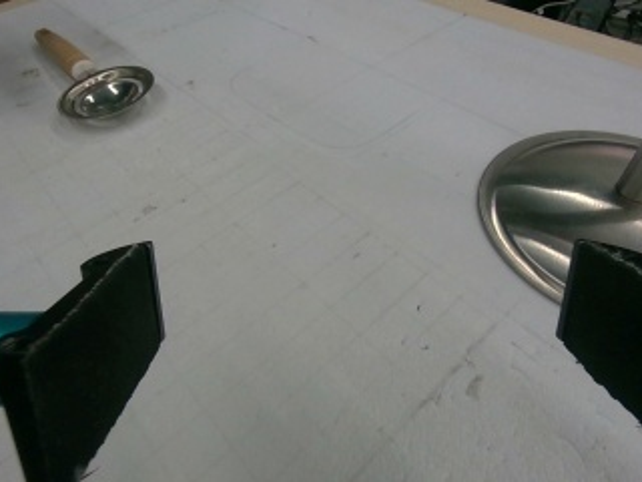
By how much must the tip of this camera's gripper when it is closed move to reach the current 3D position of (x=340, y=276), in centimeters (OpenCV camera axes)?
(0.3, 1.1, 10.7)

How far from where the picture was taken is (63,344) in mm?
60

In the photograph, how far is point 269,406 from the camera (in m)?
0.179

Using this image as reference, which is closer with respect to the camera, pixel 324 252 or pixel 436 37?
pixel 324 252

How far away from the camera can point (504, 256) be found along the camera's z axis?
22.0 cm

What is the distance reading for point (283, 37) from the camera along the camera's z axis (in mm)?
399

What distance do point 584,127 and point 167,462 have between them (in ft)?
1.003

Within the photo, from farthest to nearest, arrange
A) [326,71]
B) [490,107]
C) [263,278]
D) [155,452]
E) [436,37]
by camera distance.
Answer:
[436,37] > [326,71] > [490,107] > [263,278] > [155,452]

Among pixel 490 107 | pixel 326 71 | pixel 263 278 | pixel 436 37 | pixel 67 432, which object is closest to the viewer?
pixel 67 432

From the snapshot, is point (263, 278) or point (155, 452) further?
point (263, 278)

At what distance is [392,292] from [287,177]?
0.103 meters

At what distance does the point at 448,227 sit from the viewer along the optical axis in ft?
0.778

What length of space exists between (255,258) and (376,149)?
4.40 inches

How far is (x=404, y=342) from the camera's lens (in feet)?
0.640

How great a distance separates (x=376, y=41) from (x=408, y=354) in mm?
296

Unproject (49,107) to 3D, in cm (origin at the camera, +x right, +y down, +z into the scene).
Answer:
(-21.8, -10.7, 34.3)

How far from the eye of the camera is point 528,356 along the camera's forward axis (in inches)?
7.37

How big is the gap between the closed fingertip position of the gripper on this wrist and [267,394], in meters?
0.095

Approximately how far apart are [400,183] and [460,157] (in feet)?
0.149

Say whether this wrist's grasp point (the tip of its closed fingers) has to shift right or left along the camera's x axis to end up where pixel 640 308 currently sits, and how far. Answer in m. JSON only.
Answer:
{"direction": "right", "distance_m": 0.044}

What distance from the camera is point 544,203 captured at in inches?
9.27

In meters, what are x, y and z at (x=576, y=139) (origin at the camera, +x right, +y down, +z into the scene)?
(0.158, -0.063, 0.271)

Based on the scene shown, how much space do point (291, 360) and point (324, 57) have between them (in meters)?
0.275

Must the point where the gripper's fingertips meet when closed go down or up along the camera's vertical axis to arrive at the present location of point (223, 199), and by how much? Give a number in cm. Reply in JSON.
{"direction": "up", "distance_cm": 3.1}

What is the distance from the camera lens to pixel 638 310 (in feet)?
0.231

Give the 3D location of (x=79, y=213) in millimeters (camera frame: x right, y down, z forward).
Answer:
(-147, -16, 261)

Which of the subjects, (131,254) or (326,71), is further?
(326,71)
